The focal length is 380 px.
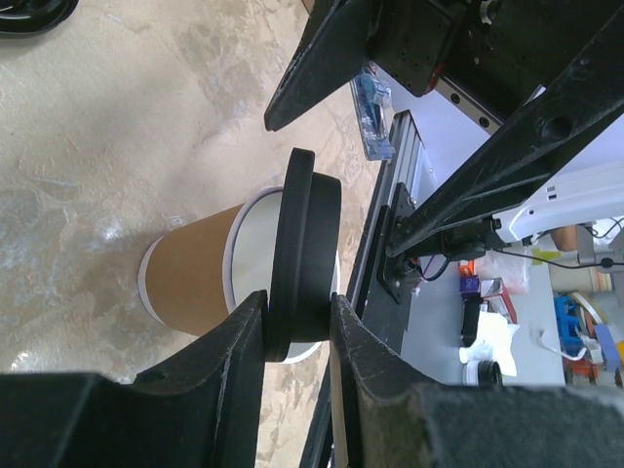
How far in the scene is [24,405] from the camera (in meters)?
0.031

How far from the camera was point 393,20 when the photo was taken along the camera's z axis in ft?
0.630

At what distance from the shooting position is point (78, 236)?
0.196 meters

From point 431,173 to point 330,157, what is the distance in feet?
1.408

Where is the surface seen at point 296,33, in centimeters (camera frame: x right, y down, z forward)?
(-2.4, -22.8, 42.3)

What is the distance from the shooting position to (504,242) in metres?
0.480

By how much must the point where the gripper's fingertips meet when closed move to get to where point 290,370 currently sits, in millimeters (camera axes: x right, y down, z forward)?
(-16, 91, 180)

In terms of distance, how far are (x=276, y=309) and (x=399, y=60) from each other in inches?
6.12

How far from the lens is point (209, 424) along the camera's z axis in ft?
0.203

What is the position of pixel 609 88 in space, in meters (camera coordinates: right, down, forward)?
(0.092, -0.047, 0.118)

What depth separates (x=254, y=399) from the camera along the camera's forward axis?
0.357 feet

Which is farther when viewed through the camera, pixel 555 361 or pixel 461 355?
pixel 555 361

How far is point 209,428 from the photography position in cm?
6.2

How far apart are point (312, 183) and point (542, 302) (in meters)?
2.826

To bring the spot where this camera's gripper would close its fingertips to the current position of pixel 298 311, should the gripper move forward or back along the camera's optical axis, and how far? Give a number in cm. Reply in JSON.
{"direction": "back", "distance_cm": 1.8}

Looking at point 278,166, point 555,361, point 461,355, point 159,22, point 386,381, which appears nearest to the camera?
point 386,381

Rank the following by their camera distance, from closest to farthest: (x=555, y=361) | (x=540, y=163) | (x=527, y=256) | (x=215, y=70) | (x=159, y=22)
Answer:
(x=540, y=163) → (x=159, y=22) → (x=215, y=70) → (x=527, y=256) → (x=555, y=361)

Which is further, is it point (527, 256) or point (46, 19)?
point (527, 256)

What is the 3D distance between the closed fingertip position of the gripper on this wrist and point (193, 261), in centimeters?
6.0

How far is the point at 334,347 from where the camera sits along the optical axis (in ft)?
0.318

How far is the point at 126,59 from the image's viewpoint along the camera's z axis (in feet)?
0.770

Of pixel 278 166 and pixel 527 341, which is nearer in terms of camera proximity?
pixel 278 166

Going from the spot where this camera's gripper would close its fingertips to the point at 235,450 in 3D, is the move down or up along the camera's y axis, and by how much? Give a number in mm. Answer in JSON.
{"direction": "down", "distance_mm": 23}

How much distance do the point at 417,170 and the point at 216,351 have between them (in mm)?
692

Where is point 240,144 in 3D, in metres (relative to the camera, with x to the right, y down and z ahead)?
(-0.065, -0.077, 0.315)

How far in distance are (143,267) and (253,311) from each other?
0.131 metres

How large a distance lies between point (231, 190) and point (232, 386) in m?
0.236
